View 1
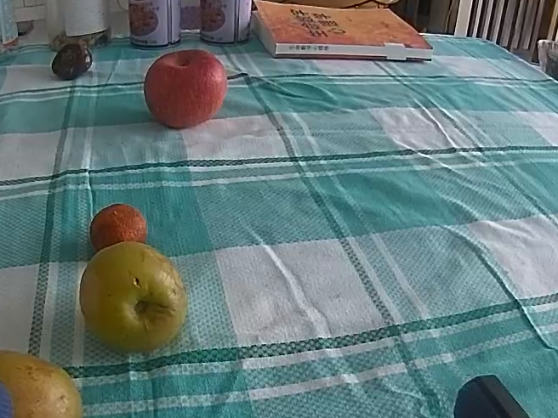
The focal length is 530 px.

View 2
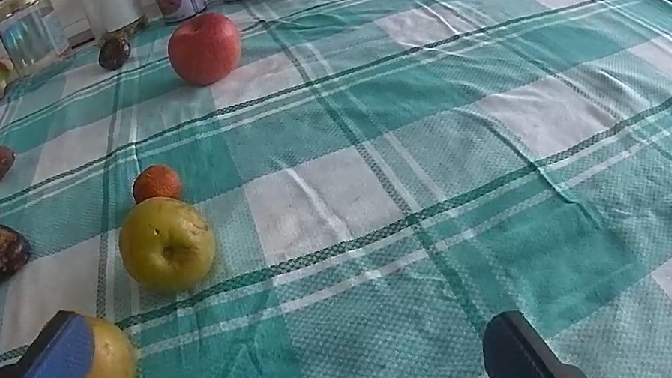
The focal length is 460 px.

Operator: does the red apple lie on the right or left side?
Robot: Left.
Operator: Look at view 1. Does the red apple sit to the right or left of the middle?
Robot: Left.
